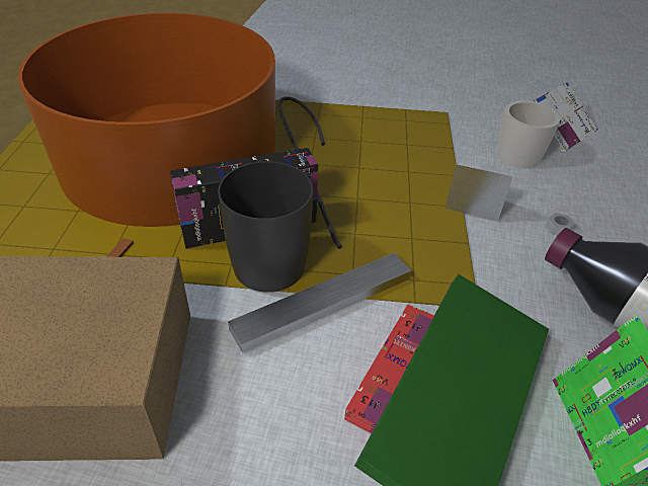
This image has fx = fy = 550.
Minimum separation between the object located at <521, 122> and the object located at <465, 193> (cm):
6.0
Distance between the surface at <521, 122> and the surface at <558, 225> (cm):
14.3
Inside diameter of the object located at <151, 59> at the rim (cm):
20.7
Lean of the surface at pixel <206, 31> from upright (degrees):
1
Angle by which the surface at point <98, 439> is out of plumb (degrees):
0
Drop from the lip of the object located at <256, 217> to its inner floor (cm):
7.5
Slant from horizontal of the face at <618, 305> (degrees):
82
